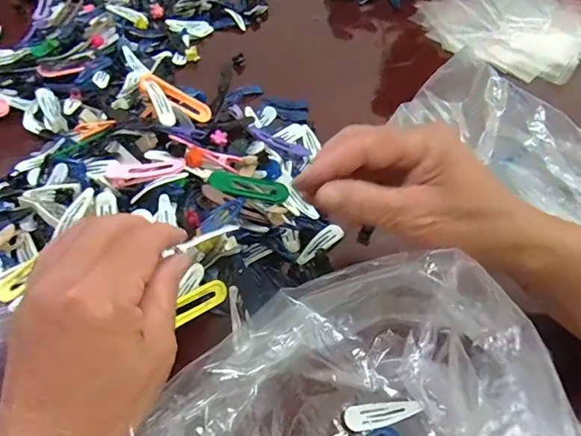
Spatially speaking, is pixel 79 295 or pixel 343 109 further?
pixel 343 109

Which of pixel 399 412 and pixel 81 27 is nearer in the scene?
pixel 399 412

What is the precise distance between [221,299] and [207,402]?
8.9cm

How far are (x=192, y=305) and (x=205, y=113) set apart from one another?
0.523 feet

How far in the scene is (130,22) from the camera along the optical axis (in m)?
0.483

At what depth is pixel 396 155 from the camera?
232 millimetres

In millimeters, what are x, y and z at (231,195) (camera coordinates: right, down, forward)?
(-43, -16, 309)

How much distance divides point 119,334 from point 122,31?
39.8cm

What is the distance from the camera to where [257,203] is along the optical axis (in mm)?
308

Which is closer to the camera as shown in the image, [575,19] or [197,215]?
[197,215]

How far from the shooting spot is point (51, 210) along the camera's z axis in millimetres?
303

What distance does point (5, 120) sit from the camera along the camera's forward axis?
0.380 metres

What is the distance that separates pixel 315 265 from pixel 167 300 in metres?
0.122

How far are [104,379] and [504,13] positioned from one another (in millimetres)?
633

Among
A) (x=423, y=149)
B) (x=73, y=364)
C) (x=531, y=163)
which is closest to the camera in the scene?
(x=73, y=364)

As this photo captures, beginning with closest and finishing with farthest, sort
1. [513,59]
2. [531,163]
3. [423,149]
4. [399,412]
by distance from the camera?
[423,149] < [399,412] < [531,163] < [513,59]

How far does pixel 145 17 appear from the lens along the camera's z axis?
0.492 metres

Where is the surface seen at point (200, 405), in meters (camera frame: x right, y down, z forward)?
(-0.041, 0.086, 0.198)

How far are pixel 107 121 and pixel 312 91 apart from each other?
15.77 inches

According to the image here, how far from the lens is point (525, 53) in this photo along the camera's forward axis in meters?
0.515

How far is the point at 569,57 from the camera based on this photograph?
514 mm

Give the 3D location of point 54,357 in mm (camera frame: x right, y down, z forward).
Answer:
(-94, 56, 172)

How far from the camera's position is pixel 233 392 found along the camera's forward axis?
0.680 feet
